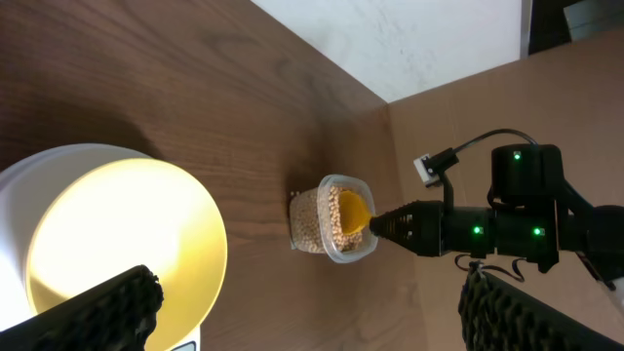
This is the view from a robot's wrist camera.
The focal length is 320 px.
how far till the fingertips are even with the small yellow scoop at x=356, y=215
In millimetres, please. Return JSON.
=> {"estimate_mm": 331}
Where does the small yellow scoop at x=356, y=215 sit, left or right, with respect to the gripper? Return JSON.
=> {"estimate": "right"}
